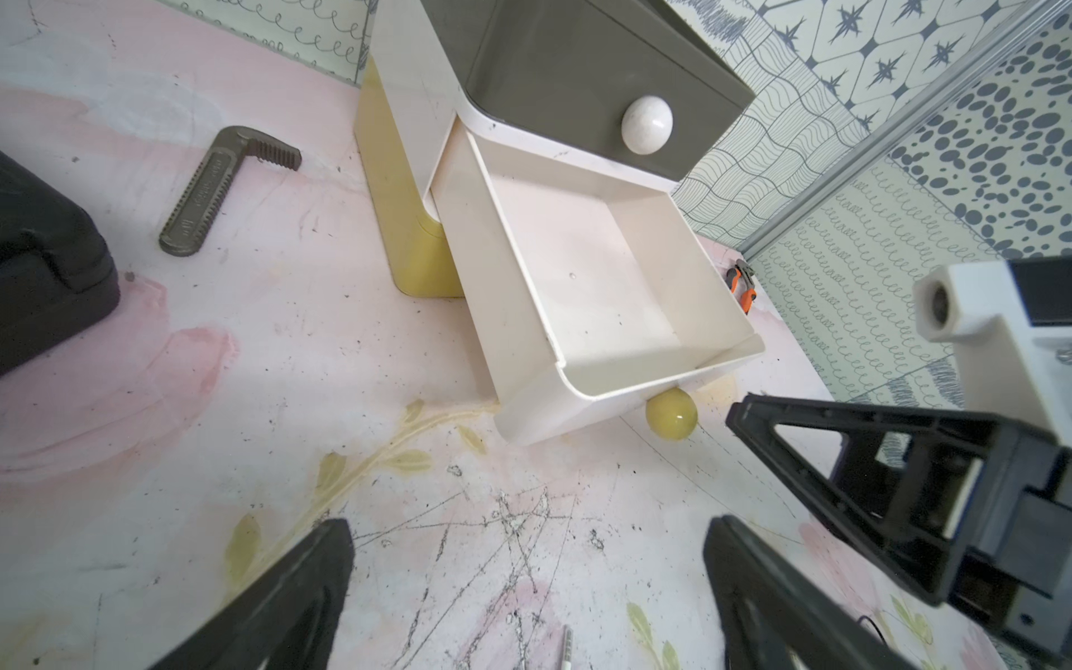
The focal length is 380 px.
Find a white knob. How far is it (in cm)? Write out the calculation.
Position in the image: (649, 117)
Edge pixels: (621, 125), (672, 125)
Size in pixels = 672 − 621 = 51 px
Real size ≈ 2.8 cm
Depth = focal length × real size ÷ size in pixels = 380 × 2.8 ÷ 51 = 20.9 cm
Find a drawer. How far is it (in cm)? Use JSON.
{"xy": [608, 317], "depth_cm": 27.8}
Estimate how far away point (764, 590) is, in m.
0.075
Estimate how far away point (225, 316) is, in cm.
21.8
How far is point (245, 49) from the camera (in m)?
0.348
